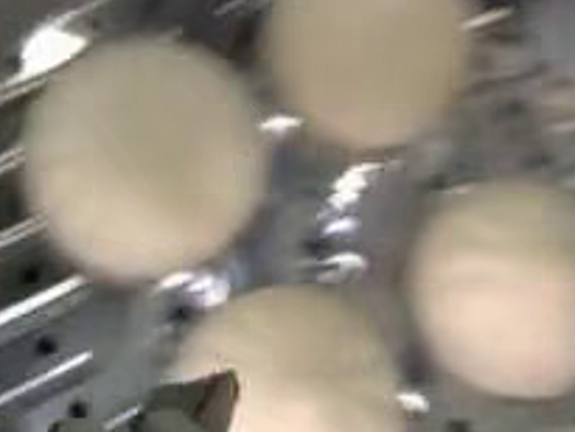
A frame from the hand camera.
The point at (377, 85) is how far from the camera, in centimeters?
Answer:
32.2 cm
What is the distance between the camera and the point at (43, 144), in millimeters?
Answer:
294 mm
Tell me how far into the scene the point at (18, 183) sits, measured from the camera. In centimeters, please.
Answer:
31.6 cm
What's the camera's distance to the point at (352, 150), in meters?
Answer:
0.330 m
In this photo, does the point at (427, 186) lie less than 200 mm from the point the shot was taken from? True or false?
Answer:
False
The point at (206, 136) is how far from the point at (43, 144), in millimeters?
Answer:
50 mm
